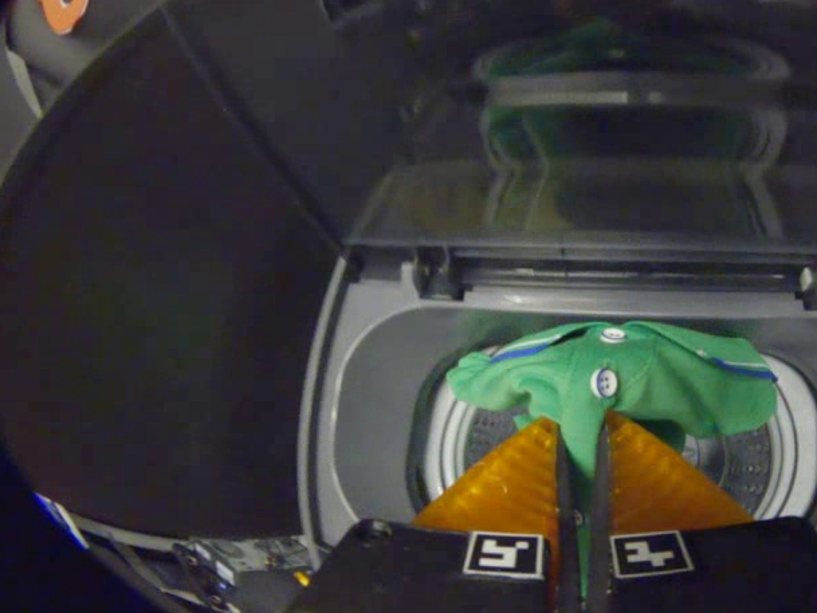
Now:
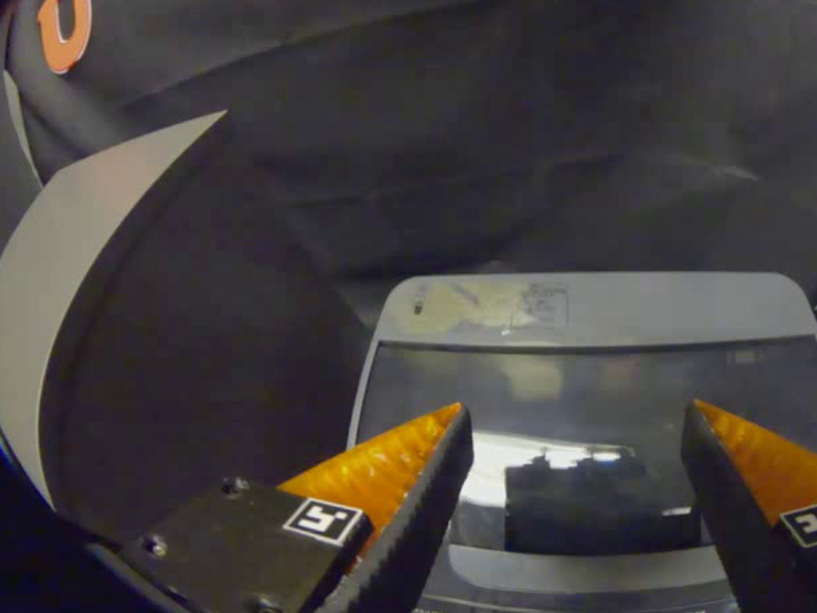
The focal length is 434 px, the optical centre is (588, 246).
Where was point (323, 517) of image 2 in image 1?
on the gripper
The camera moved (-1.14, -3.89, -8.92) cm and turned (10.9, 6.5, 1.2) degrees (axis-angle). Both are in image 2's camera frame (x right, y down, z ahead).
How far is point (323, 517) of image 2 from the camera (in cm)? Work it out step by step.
Same point in image 1: it moves with the camera, so can't triangulate
Depth by eye ≈ 6.1 cm
